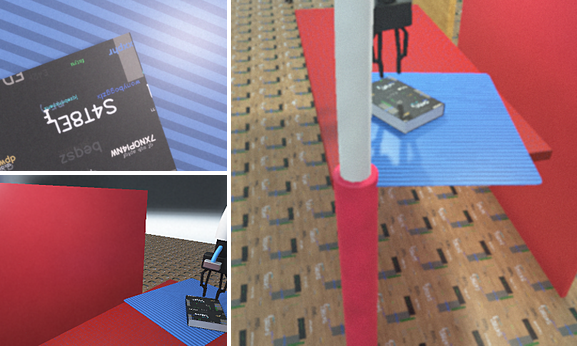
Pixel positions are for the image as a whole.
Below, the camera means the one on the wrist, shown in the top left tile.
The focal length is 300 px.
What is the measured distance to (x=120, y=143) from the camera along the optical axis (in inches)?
8.14

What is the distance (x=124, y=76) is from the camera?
20.5 centimetres

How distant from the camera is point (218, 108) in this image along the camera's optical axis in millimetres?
253

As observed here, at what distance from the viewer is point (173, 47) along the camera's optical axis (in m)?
0.244

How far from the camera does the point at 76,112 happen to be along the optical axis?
20.1 centimetres

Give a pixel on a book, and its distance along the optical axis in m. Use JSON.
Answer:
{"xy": [69, 147], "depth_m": 0.201}

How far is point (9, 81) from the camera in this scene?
7.56 inches

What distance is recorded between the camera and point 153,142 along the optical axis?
8.29 inches

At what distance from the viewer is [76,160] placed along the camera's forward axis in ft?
0.662

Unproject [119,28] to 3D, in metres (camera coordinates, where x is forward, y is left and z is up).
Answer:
(0.236, -0.004, 0.044)

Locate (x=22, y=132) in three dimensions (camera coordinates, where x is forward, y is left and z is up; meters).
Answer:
(0.195, 0.061, -0.031)
